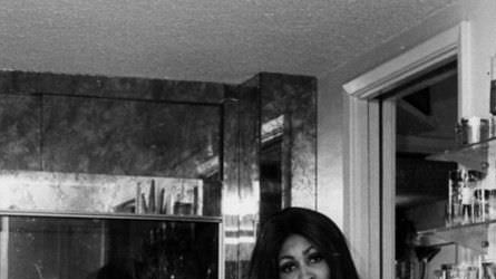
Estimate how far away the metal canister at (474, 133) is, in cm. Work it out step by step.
Edge pixels: (457, 131), (490, 131)
Actual span ~ 8.6 cm
Span in pixels = 490 - 457 = 33 px
Focal length ~ 1100 px
Depth = focal length * actual span / span in pixels = 1100 * 8.6 / 33 = 286.7 cm
